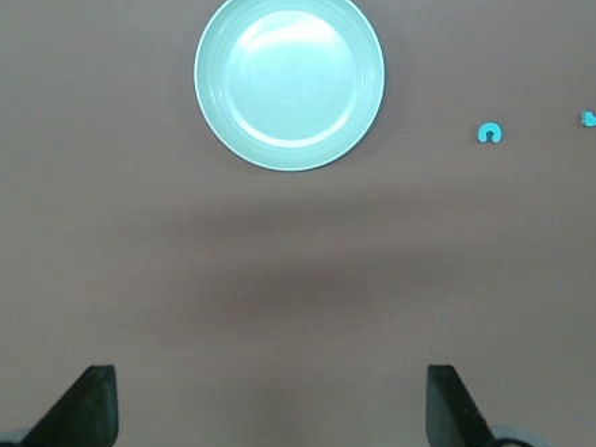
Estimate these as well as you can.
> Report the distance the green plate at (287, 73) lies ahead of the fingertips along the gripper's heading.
Looks like 16.2 in.
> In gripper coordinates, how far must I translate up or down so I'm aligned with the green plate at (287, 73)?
Move 5.4 in up.
